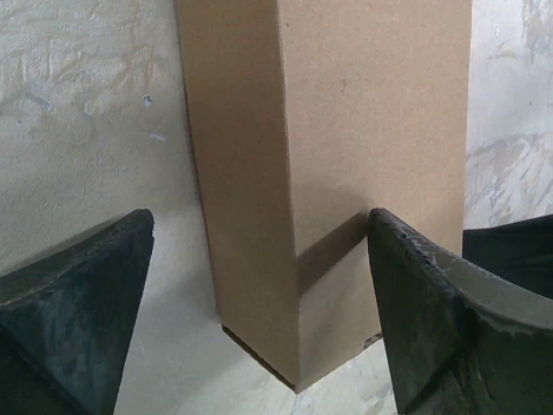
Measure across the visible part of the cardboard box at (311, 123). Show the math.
Real span ≈ 10.3 cm
Opposite edges: (191, 123), (465, 123)
Span in the image = 465 - 191 = 274 px
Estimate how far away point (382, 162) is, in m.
0.151
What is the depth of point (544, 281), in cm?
20.6
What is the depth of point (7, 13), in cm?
12.7
